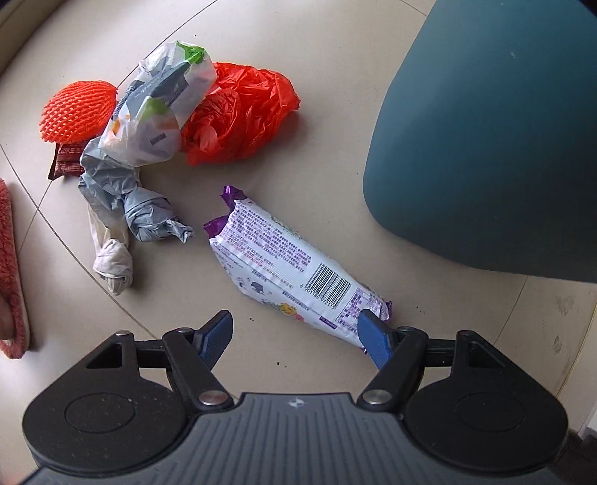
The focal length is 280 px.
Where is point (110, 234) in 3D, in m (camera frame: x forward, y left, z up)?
(0.233, 0.183, 0.018)

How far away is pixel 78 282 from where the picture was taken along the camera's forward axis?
25.7 centimetres

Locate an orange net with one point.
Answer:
(75, 111)

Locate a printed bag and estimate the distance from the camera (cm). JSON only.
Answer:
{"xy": [156, 111], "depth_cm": 18.2}

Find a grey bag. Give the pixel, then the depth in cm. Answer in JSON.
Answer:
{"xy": [123, 201], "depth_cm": 21.9}

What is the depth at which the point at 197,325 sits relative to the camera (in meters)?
0.26

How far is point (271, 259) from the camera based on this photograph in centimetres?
21.2

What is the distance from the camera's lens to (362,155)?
11.20 inches

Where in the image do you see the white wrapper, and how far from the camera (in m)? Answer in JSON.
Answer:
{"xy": [291, 272], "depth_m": 0.213}

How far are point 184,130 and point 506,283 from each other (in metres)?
0.41

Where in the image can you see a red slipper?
(11, 269)

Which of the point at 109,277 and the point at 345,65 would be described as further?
the point at 345,65

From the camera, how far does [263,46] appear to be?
0.920 ft

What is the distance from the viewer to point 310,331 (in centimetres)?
26.8

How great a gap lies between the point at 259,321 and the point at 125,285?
0.14 metres

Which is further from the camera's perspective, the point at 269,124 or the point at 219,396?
the point at 269,124

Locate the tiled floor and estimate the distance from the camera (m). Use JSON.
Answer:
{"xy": [335, 56], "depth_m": 0.287}

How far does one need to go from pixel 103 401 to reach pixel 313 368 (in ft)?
0.79

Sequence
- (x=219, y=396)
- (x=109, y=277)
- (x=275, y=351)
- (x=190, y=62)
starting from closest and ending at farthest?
1. (x=219, y=396)
2. (x=190, y=62)
3. (x=109, y=277)
4. (x=275, y=351)

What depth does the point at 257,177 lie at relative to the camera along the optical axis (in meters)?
0.28

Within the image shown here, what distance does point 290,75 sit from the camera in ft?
0.92

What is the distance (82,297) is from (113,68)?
1.007ft

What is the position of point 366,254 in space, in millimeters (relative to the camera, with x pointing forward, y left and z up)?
(282, -71, -2)
